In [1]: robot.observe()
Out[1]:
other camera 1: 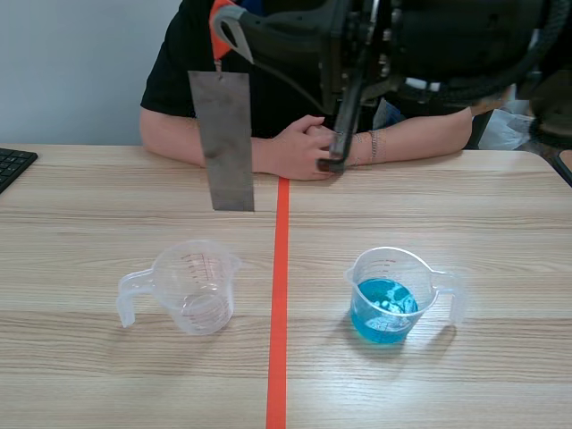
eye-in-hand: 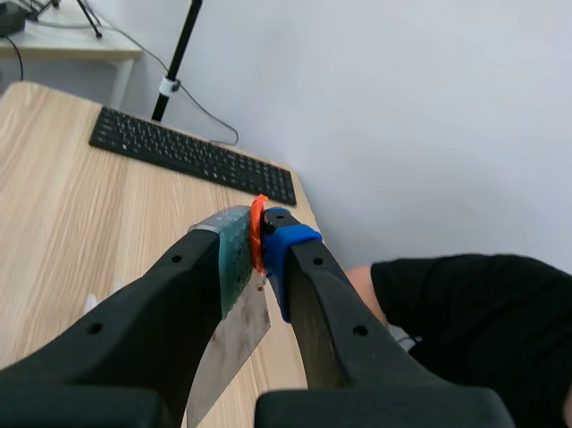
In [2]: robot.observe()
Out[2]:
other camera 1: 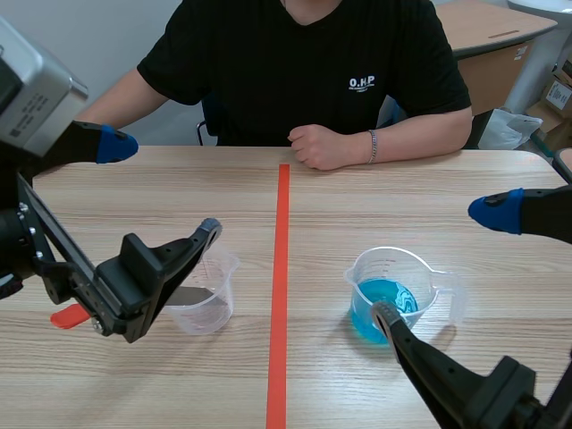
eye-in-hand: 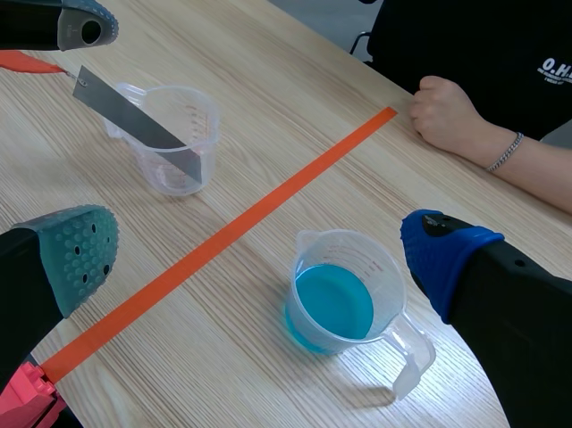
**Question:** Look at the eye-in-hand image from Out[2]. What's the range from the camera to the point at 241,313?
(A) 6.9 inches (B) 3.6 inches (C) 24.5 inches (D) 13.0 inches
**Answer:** (D) 13.0 inches

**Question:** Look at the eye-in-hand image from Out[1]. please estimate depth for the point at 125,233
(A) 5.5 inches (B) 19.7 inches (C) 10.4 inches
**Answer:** (B) 19.7 inches

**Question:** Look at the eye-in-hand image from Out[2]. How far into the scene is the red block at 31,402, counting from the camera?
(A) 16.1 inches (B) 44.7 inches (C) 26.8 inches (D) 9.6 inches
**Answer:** (D) 9.6 inches

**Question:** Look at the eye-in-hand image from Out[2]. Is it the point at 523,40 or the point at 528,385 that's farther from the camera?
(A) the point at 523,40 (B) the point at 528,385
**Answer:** (A) the point at 523,40

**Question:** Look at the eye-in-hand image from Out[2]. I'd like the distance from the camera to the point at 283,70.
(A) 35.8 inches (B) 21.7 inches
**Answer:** (B) 21.7 inches

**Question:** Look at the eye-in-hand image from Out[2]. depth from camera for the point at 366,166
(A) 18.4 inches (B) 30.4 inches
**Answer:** (A) 18.4 inches

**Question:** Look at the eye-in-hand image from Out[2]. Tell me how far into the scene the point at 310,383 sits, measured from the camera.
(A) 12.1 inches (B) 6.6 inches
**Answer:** (A) 12.1 inches

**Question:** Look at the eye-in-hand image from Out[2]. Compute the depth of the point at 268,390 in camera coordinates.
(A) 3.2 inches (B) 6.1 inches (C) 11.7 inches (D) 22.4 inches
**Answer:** (C) 11.7 inches

